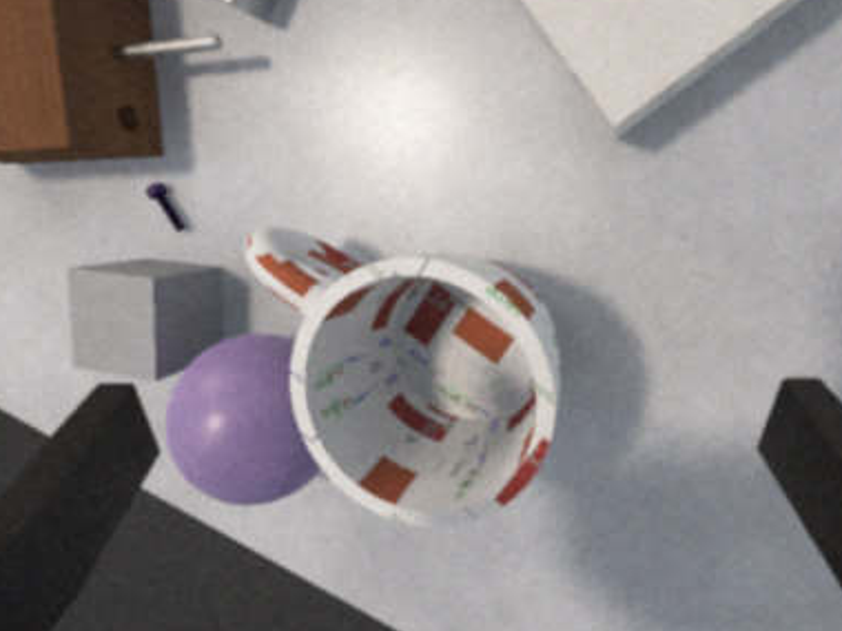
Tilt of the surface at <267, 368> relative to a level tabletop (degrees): 64 degrees
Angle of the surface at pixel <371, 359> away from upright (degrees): 7 degrees
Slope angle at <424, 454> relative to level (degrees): 85 degrees
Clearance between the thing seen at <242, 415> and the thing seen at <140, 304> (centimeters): 0.8 cm
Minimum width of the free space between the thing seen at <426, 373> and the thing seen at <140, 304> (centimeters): 4.1 cm
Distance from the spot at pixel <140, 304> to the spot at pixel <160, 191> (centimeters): 5.2 cm
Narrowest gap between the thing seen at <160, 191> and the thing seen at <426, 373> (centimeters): 5.8 cm
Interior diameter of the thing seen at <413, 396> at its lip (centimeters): 6.2 cm
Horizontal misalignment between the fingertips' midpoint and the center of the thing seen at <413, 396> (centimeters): 2.4 cm
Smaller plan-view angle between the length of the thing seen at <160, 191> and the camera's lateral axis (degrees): 55 degrees
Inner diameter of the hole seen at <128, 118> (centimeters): 0.9 cm
